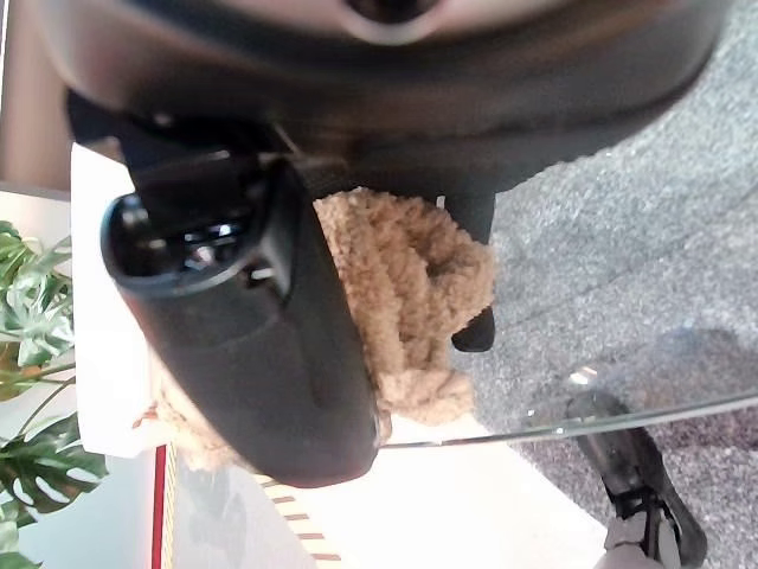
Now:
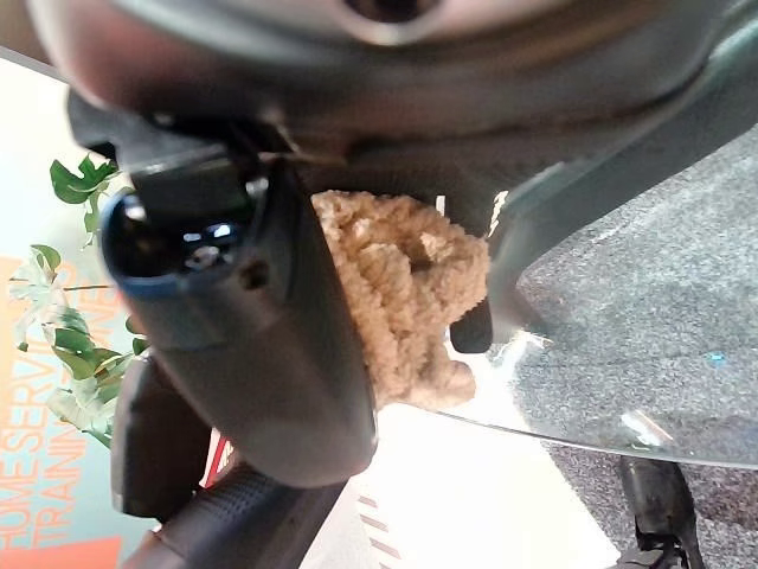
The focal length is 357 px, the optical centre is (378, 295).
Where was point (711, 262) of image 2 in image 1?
[593, 185]
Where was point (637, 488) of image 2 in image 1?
[595, 446]
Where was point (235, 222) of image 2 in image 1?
on the gripper
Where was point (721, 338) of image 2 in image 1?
[625, 258]
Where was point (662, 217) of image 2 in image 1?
hidden
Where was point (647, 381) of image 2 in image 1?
[568, 326]
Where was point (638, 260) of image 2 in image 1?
[525, 203]
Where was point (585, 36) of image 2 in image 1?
on the gripper
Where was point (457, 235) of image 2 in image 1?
moved
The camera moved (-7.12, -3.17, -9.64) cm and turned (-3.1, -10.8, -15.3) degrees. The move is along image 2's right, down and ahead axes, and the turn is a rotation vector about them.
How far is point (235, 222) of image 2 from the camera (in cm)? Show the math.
In image 1: it moves with the camera, so can't triangulate
Estimated depth ≈ 6.2 cm
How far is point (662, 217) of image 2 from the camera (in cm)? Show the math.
In image 1: hidden, so can't triangulate
Estimated depth ≈ 53.7 cm
